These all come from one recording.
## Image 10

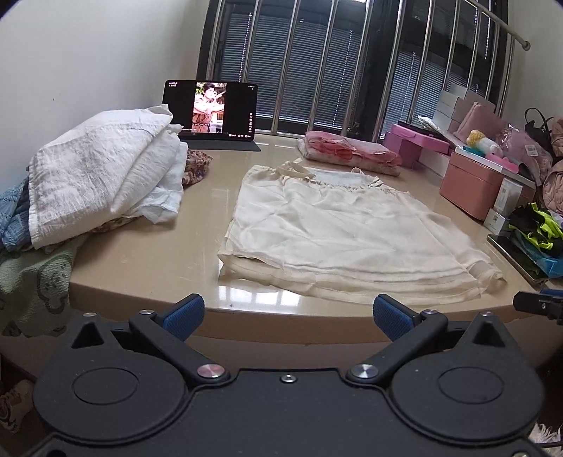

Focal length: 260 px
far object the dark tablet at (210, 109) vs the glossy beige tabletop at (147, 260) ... the dark tablet
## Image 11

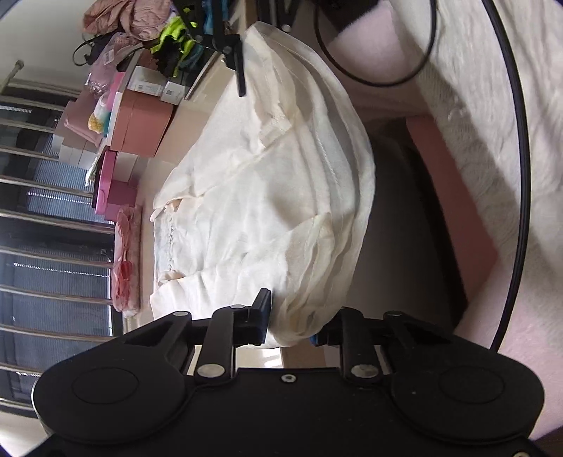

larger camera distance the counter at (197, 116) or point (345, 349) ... the counter at (197, 116)
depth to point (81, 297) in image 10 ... 190 mm
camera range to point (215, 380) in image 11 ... 54 mm
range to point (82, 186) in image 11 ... 779 mm
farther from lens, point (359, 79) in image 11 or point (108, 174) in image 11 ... point (108, 174) in image 11
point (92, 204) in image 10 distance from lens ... 219 mm
